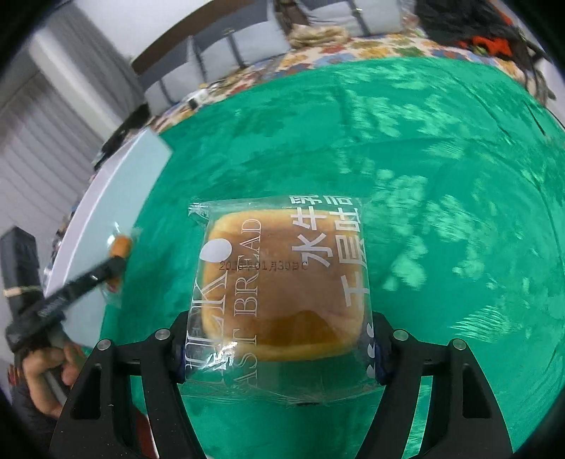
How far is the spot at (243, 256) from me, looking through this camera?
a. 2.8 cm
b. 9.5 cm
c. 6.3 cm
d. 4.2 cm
b
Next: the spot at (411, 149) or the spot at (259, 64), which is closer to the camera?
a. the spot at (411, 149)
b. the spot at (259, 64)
a
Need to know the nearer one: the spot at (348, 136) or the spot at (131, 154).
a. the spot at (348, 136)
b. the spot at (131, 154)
a
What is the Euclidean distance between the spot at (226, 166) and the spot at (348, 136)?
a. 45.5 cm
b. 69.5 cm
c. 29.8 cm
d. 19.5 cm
d
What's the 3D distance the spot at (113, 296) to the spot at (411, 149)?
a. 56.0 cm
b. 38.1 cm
b
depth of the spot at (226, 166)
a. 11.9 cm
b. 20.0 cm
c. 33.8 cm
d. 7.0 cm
c
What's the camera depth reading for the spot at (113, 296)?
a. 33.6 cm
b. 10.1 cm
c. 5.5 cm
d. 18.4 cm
d
